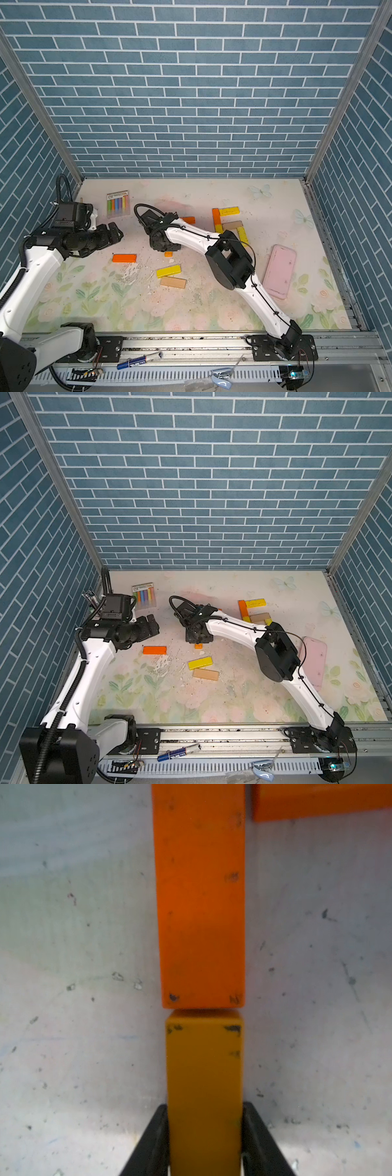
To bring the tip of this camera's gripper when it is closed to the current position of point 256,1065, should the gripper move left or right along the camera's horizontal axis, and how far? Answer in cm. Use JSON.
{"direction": "right", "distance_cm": 2.3}

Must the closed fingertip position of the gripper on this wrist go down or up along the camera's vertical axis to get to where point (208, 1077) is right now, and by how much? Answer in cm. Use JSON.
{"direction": "up", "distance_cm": 2.1}

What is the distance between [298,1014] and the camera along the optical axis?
0.09m

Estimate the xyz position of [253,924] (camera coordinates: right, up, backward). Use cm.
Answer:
(2.2, 1.9, -8.4)

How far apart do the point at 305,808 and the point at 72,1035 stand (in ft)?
0.40

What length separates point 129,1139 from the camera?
0.333 ft

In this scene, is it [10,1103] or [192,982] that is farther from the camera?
[10,1103]

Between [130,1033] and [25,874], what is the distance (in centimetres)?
7.5

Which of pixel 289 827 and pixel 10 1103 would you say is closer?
pixel 289 827

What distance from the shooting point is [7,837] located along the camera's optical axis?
0.09 metres

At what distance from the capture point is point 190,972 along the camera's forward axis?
74 mm

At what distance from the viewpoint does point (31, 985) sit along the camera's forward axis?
98 mm

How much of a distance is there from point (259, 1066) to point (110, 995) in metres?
0.07

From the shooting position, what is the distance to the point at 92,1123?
0.10 metres

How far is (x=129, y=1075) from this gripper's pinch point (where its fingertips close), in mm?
35

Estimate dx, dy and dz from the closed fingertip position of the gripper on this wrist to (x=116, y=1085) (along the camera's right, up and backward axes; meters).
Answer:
(-0.038, 0.009, -0.006)

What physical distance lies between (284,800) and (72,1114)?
144mm

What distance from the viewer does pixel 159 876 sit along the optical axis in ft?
0.23

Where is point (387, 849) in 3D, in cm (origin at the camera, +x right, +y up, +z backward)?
(6.8, 4.3, -7.8)

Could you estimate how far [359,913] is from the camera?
0.08 m

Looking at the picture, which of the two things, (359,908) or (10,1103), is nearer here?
(359,908)

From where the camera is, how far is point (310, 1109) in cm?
9.0

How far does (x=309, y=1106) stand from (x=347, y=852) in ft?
0.30

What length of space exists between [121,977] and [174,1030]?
0.03 metres

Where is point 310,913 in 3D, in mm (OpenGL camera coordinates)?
(43, 23, -82)
